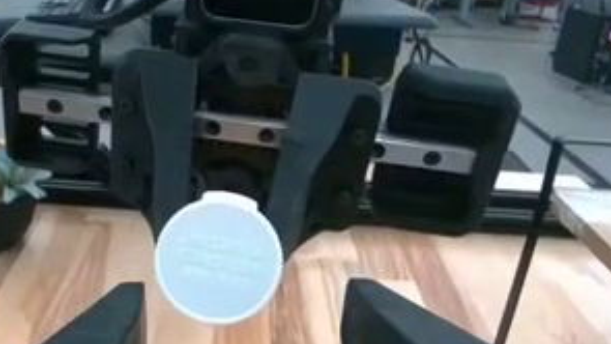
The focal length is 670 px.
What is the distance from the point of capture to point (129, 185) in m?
0.238

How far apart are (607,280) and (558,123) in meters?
3.428

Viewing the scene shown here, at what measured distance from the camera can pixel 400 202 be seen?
0.272 metres

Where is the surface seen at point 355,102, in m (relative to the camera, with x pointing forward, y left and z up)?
(0.226, -0.015, 0.022)

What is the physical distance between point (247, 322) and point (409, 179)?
29.2 centimetres

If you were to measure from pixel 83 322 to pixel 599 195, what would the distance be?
41.3cm

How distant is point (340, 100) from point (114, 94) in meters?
0.076

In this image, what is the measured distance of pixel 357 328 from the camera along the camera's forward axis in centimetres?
10.1

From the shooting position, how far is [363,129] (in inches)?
9.12

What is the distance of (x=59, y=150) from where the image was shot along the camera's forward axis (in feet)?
0.855

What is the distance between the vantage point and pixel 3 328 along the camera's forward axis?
1.528 ft

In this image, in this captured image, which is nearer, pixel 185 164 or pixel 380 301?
pixel 380 301

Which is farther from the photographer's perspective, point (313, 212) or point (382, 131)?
point (382, 131)

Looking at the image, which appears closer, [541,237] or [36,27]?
[36,27]

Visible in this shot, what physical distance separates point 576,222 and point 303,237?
0.817ft

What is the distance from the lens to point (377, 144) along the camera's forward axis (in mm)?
257

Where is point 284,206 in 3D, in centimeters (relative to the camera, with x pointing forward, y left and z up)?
(19.7, 0.7, -1.0)

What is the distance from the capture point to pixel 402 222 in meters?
0.276

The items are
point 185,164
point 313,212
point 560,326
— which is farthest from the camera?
point 560,326

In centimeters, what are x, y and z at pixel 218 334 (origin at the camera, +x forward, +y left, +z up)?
(50.1, 6.7, -12.3)

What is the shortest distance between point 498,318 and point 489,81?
0.372m

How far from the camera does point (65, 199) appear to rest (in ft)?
2.200

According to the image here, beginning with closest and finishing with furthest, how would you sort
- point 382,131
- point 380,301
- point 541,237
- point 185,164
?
point 380,301
point 185,164
point 382,131
point 541,237
